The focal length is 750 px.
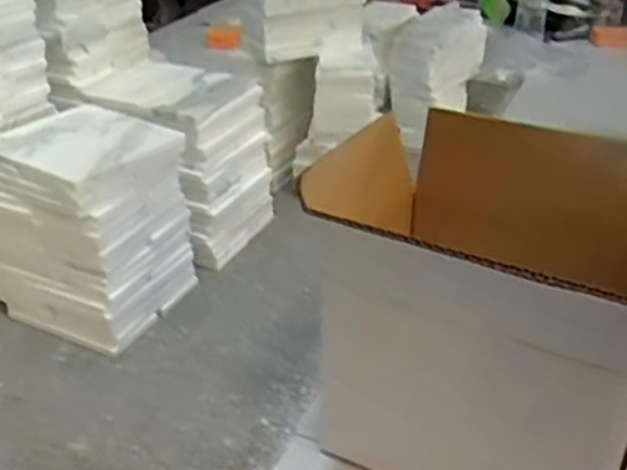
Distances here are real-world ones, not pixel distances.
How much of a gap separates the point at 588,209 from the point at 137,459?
17.25 inches

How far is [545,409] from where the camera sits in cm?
51.4

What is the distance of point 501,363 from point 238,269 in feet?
1.614

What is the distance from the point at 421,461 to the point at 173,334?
1.102ft

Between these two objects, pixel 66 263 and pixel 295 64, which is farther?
pixel 295 64

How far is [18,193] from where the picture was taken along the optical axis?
74.7cm

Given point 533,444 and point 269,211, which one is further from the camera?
point 269,211

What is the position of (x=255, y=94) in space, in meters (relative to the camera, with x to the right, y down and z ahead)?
(-0.077, -0.189, 1.003)

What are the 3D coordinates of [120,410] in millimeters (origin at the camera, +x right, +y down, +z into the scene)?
(-186, 169, 716)

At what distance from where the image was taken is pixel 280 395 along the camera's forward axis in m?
0.733

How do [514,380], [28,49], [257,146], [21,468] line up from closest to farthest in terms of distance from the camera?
1. [514,380]
2. [21,468]
3. [28,49]
4. [257,146]

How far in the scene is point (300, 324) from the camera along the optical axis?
2.681ft

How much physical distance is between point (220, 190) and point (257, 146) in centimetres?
12.3

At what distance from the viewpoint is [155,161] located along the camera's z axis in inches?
31.33

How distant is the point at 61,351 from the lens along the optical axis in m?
0.785

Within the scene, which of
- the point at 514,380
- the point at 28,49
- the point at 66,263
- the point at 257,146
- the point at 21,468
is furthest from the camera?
the point at 257,146

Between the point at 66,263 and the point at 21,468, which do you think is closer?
the point at 21,468

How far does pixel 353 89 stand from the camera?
1.070 m

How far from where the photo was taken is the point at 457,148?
0.663 m

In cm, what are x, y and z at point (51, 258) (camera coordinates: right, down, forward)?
(-26.9, 2.4, 76.2)

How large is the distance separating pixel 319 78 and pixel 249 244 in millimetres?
273

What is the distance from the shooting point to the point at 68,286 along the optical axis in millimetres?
769

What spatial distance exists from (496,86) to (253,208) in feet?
2.810
